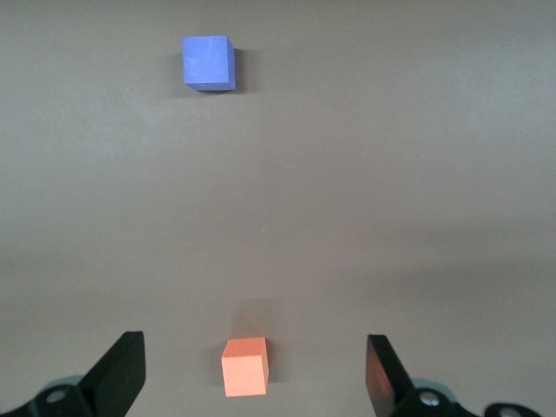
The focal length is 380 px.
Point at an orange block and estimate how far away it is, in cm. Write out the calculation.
Location: (244, 366)
Opposite edges: (243, 338), (246, 395)
Span in pixels = sqrt((246 - 243)^2 + (395 - 338)^2) = 57 px
Physical span: about 8.3 cm
Depth = focal length * physical span / span in pixels = 380 * 8.3 / 57 = 55.3 cm
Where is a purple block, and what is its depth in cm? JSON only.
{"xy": [208, 62], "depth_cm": 49.4}
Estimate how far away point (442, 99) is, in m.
0.552
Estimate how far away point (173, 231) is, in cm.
58.9
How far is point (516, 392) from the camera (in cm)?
61.1
